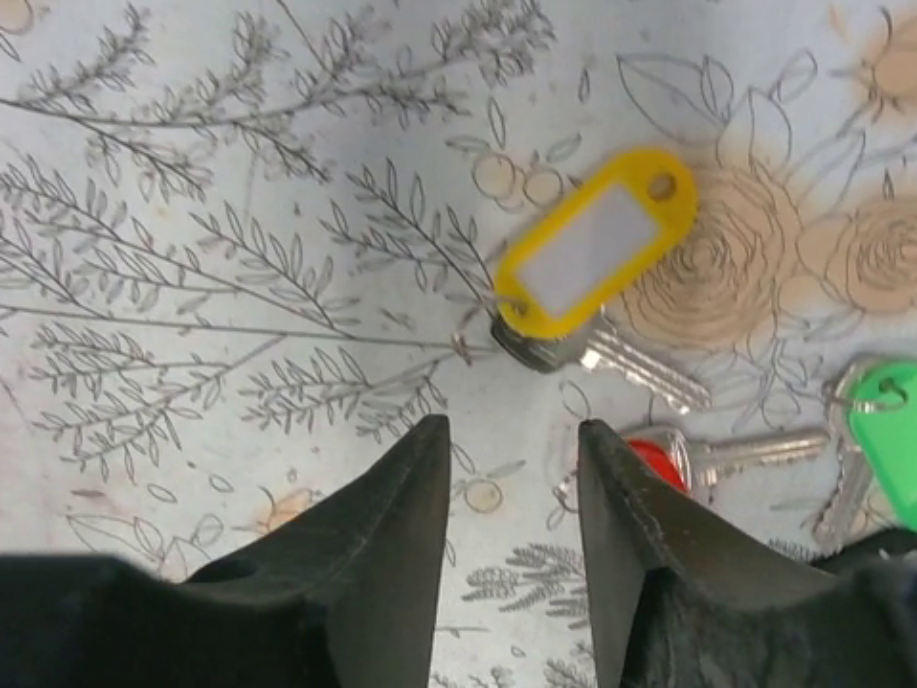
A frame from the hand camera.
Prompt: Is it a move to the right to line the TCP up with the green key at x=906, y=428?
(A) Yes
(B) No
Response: A

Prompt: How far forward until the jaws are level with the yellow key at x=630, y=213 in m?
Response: 0.04 m

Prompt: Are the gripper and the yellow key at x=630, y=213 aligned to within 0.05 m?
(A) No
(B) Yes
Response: B

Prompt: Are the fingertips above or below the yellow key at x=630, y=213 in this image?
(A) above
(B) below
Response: B

